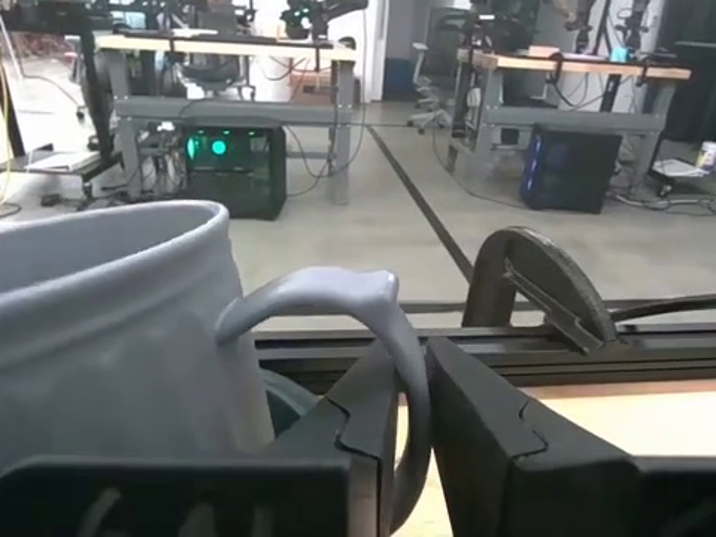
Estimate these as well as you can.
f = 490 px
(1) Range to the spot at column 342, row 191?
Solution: 2.818 m.
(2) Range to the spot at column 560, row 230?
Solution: 2.643 m.
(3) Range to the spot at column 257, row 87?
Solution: 2.905 m.
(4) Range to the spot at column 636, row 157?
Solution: 3.158 m.
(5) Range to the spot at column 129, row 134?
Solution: 2.564 m.
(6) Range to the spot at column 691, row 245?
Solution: 2.578 m.
